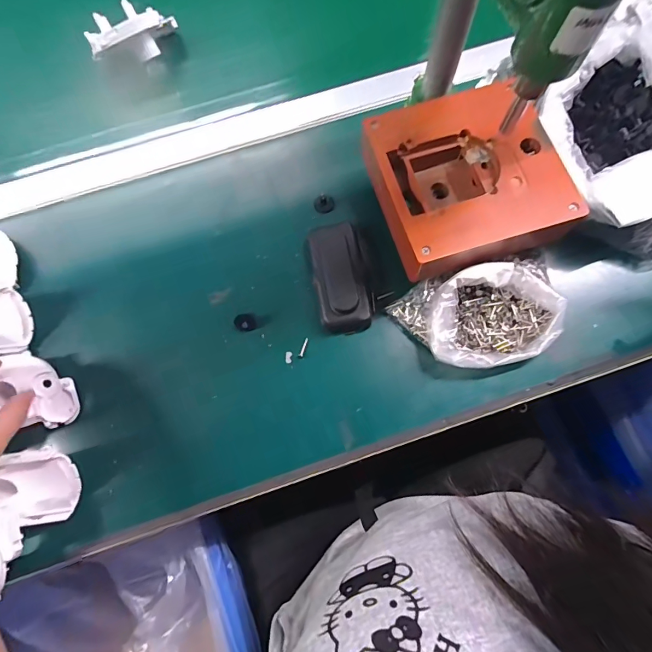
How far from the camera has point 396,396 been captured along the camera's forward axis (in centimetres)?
37.3

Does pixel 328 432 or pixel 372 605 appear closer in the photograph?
pixel 372 605

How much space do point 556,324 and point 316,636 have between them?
306mm

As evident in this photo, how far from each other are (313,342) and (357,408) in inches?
2.89

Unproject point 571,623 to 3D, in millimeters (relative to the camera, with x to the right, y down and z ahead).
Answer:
(123, 149, 203)

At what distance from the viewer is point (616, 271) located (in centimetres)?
40.1

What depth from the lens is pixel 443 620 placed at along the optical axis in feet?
0.751

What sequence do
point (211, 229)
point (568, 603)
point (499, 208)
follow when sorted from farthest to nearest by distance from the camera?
point (211, 229), point (499, 208), point (568, 603)

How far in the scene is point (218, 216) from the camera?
1.407ft

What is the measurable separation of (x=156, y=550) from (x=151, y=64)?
57.4 cm

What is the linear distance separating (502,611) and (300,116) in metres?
0.481

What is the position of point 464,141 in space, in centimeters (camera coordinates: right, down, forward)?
(12.5, -16.7, 36.7)

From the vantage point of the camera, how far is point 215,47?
1.611 feet

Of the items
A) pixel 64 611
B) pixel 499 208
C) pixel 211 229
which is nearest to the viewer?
pixel 499 208

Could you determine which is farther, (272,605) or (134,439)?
(272,605)

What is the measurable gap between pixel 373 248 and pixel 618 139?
26.9 centimetres

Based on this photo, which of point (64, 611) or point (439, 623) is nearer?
point (439, 623)

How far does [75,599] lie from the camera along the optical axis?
1.819 feet

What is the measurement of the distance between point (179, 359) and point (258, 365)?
75 mm

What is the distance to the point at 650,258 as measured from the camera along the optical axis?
1.260 ft

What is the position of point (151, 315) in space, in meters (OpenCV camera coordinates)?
(-0.171, -0.010, 0.399)

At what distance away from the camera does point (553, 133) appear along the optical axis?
36.3 cm

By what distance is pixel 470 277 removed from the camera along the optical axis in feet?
1.151
